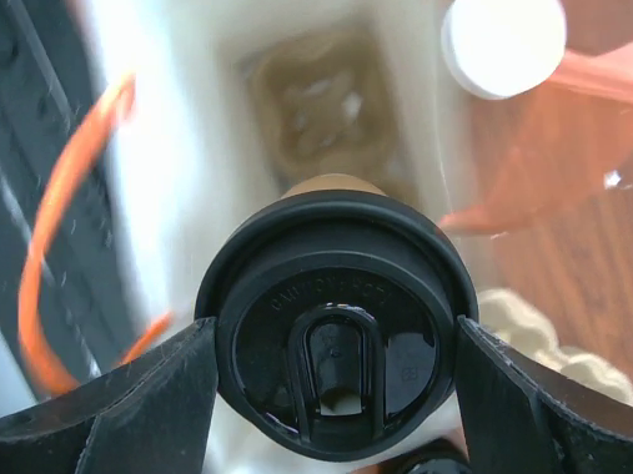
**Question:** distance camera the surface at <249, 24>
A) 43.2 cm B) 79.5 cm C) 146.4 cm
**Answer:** A) 43.2 cm

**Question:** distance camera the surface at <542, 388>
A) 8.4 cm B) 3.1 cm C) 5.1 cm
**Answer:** A) 8.4 cm

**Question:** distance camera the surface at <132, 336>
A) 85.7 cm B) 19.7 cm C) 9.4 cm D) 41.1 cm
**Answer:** D) 41.1 cm

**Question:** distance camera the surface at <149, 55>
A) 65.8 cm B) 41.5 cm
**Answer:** B) 41.5 cm

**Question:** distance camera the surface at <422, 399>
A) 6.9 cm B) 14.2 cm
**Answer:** B) 14.2 cm

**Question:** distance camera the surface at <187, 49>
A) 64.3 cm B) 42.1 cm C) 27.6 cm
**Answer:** B) 42.1 cm

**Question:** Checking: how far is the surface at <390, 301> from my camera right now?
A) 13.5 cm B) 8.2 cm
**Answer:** A) 13.5 cm

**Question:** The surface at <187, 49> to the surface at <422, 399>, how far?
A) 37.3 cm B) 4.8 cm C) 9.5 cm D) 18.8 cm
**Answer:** A) 37.3 cm

